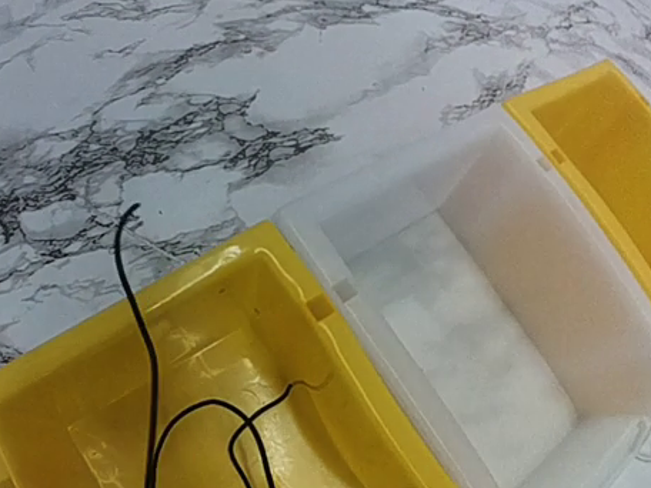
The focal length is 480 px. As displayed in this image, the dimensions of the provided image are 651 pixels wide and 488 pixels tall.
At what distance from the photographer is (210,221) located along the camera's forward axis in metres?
0.239

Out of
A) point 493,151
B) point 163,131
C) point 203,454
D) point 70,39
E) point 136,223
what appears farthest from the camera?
point 70,39

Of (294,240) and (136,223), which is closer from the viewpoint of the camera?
(294,240)

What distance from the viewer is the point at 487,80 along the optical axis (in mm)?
330

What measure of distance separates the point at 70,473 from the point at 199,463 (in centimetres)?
5.7

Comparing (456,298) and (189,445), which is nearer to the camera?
(189,445)

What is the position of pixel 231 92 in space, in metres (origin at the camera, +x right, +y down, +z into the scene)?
(-0.055, -0.092, 0.279)

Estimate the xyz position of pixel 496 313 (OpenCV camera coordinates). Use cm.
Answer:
(9.1, 3.6, 24.5)

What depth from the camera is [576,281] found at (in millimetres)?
199

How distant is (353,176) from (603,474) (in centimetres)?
17.1

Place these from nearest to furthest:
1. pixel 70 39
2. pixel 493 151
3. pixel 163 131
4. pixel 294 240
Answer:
1. pixel 294 240
2. pixel 493 151
3. pixel 163 131
4. pixel 70 39

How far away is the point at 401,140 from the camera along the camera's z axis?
0.940ft

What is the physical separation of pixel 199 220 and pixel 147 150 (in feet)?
0.177

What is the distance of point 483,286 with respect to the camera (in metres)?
0.250

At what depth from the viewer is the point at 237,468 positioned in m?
0.188

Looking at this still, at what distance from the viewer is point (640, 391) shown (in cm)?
18.5

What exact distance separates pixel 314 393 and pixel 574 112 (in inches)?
8.07

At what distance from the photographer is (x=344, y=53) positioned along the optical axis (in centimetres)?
31.2

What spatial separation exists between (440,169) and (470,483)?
0.124 meters

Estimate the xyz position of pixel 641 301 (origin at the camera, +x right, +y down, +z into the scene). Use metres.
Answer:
(0.136, 0.022, 0.176)

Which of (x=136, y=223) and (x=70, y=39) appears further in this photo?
(x=70, y=39)

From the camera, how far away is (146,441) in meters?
0.185

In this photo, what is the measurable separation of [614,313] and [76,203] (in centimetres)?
26.7
